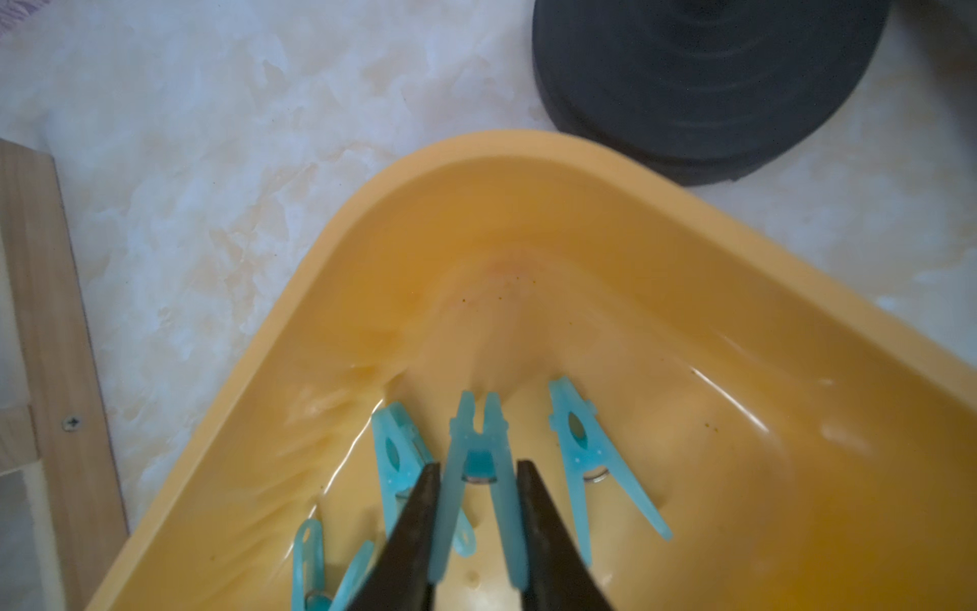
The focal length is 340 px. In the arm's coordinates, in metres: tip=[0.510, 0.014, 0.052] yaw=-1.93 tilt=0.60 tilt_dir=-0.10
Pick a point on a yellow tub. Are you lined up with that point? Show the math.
Yellow tub: pixel (517, 261)
Where the gripper would land, going straight down: (496, 445)
Gap right in the image ≈ 0.010 m
Gap up in the image ≈ 0.066 m
Image right, in the arm's axes = (cos(yaw), sin(yaw)) = (cos(-1.93), sin(-1.93)) = (-0.352, -0.936)
Image up, in the arm's axes = (-sin(yaw), cos(yaw)) = (0.936, -0.352)
Move = gap right × image right + gap up × image up = 0.010 × (-0.352, -0.936) + 0.066 × (0.936, -0.352) = (0.058, -0.033) m
Goal = tip + move = (0.510, 0.014) + (0.058, -0.033) = (0.568, -0.019) m
Distance to move = √(0.058² + (-0.033)²) = 0.067 m
Lined up (within 0.02 m)? 0.067 ≥ 0.02, so no
